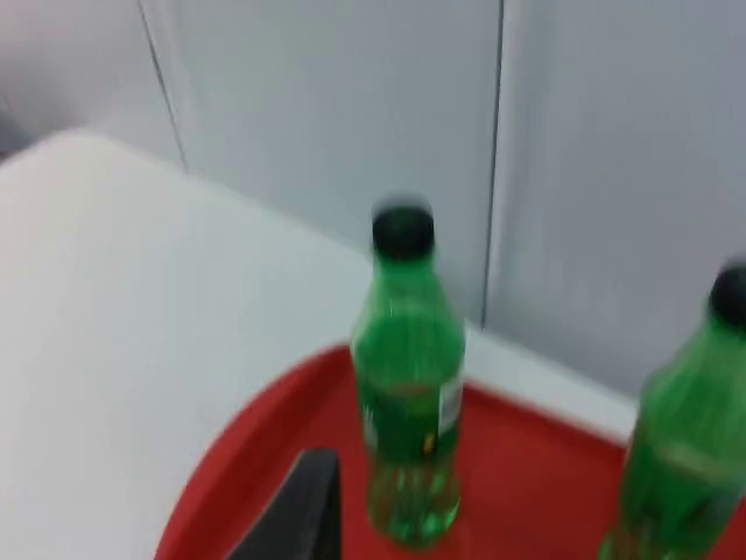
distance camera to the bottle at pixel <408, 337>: 36.6 cm
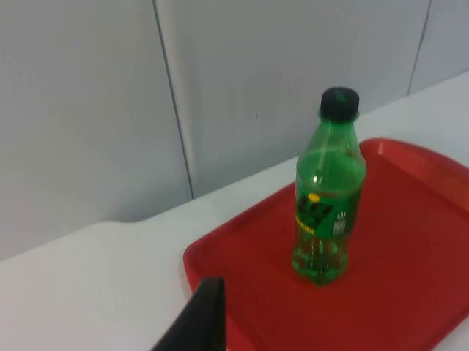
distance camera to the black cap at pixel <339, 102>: 35.2 cm
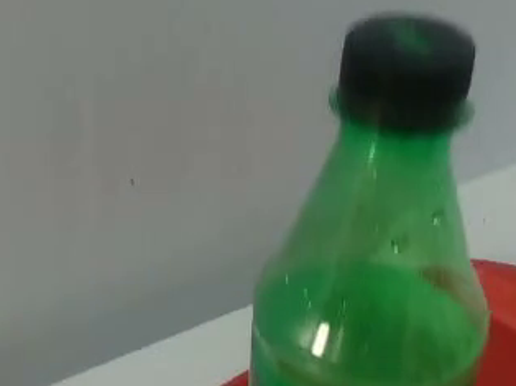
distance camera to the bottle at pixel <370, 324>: 25.1 cm
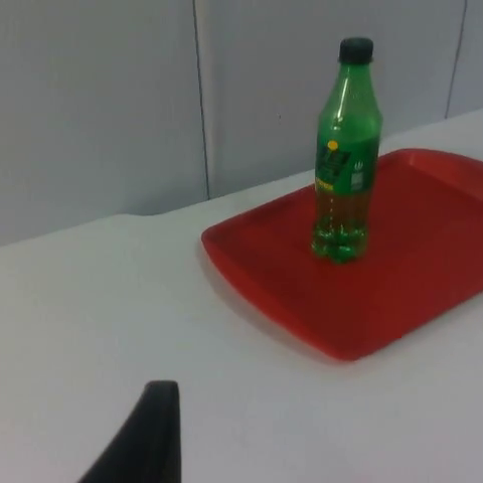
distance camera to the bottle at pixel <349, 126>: 58.8 cm
